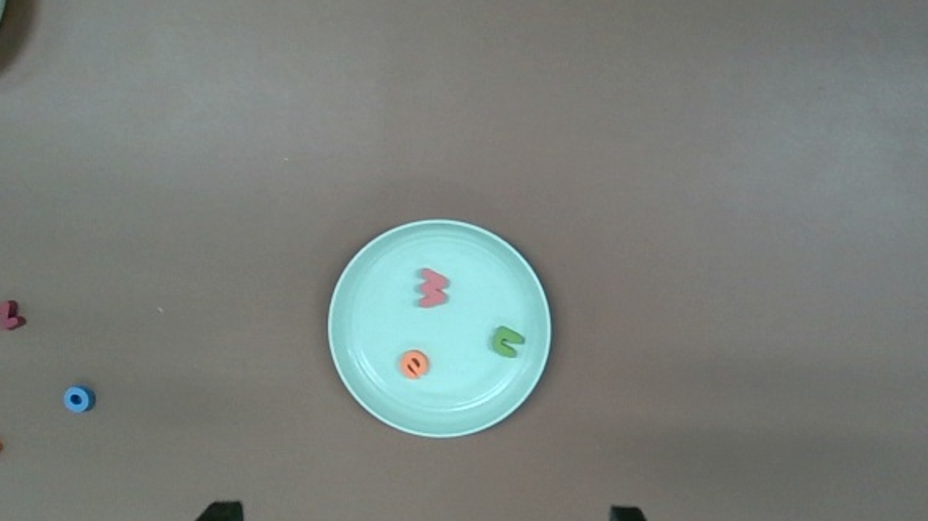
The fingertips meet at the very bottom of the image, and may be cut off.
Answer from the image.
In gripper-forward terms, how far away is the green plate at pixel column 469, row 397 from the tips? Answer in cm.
40.7 centimetres in the pointing direction.

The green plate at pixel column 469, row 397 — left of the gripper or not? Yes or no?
No.

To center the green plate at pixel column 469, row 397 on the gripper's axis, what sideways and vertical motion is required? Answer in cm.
Move the gripper 1.2 centimetres to the right and 8.3 centimetres down.

